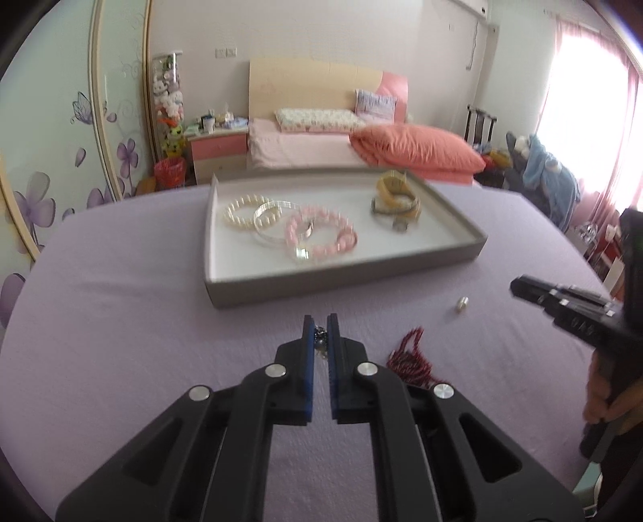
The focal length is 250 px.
depth gap point (x=241, y=129) vs the yellow watch at (x=396, y=189) = 122 centimeters
depth gap point (x=206, y=167) vs point (x=290, y=262) = 143 centimeters
depth gap point (x=263, y=120) vs the grey tray at (x=346, y=271) = 153 centimeters
depth gap point (x=294, y=233) vs the loose white pearl earring at (x=462, y=303) = 5 centimeters
depth gap point (x=445, y=93) vs point (x=394, y=148) = 97 centimeters
direct distance the loose white pearl earring at (x=462, y=303)–the grey tray at (x=346, y=271) = 13 centimeters
